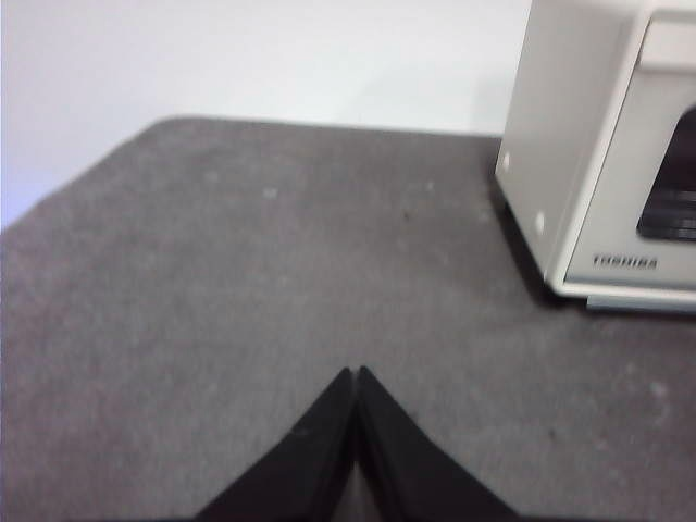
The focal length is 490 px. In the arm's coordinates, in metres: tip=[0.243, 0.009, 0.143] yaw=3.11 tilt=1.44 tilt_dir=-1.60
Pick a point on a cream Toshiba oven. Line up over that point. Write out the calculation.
Cream Toshiba oven: at (595, 169)
Going straight down, the gripper lands: below the picture
Offset right in the picture: about 0.139 m
Offset up in the picture: about 0.188 m
Picture right, in the arm's axes = (cos(yaw), sin(yaw)) = (cos(3.11), sin(3.11)) = (-1.000, 0.032)
Picture up, in the arm's axes = (-sin(yaw), cos(yaw)) = (-0.032, -1.000)
Move = offset right * picture right + offset up * picture up = 0.139 * (-1.000, 0.032) + 0.188 * (-0.032, -1.000) = (-0.145, -0.184) m
New position = tip + move = (0.243, 0.009) + (-0.145, -0.184) = (0.098, -0.175) m
Length of the move = sqrt((-0.145)^2 + (-0.184)^2) = 0.234 m
Already lined up (within 0.02 m)? 0.234 >= 0.02, so no
